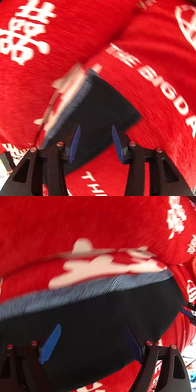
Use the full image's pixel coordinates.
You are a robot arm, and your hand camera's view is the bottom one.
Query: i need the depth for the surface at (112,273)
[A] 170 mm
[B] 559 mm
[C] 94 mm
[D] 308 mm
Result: A
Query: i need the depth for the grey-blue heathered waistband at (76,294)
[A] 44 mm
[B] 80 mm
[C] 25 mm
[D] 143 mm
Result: D
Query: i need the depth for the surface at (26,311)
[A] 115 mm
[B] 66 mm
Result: A
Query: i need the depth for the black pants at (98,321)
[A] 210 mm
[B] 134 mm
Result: B
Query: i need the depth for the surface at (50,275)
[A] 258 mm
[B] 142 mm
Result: B
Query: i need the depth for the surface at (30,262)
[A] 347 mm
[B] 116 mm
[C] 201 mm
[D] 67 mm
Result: B
